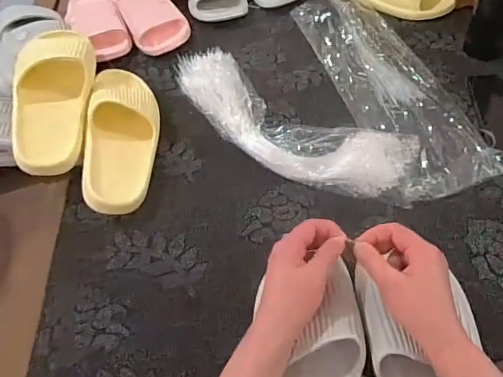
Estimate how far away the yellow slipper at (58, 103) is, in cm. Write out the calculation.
Edges: (61, 30), (40, 177)
Real size across the line of sight ≈ 20.9 cm
Size in pixels = sqrt((61 - 40)^2 + (177 - 30)^2) = 148 px
Focal length ≈ 460 px
Depth = focal length * real size / size in pixels = 460 * 20.9 / 148 = 65.0 cm
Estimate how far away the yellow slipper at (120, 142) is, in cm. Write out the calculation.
Edges: (128, 71), (114, 215)
Real size across the line of sight ≈ 20.8 cm
Size in pixels = sqrt((128 - 114)^2 + (215 - 71)^2) = 145 px
Depth = focal length * real size / size in pixels = 460 * 20.8 / 145 = 66.0 cm
